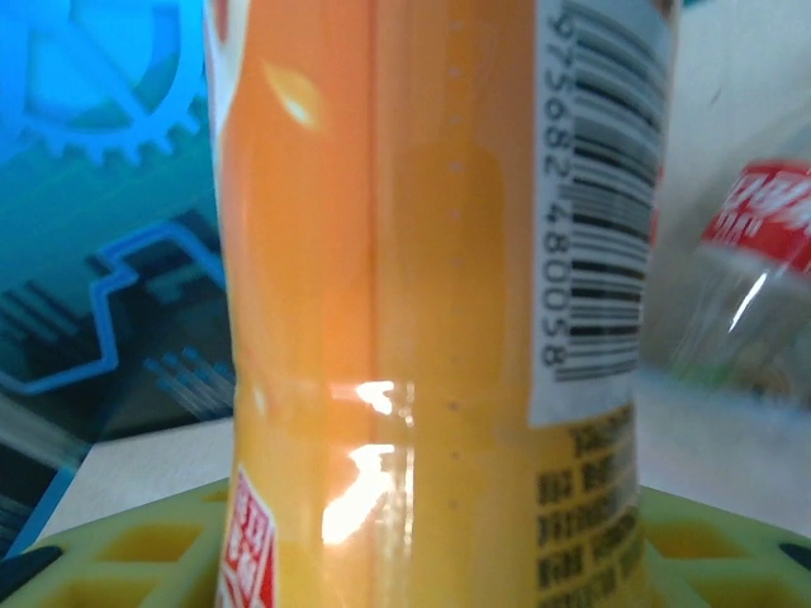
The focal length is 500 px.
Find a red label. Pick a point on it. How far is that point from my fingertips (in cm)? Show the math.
Where the fingertips would meet: pixel (414, 493), depth ≈ 9.3 cm
Red label: pixel (760, 242), depth ≈ 23.0 cm
Ahead = object depth - fingertip depth = 23.0 - 9.3 = 13.7 cm
Right of the fingertips ≈ 16.4 cm
Down from the fingertips ≈ -6.6 cm
Distance = sqrt(ahead^2 + right^2 + down^2) = sqrt(13.7^2 + 16.4^2 + (-6.6)^2) = 22.4 cm
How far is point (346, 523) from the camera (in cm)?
5.1
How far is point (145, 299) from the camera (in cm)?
56.9
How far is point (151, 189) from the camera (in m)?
0.457
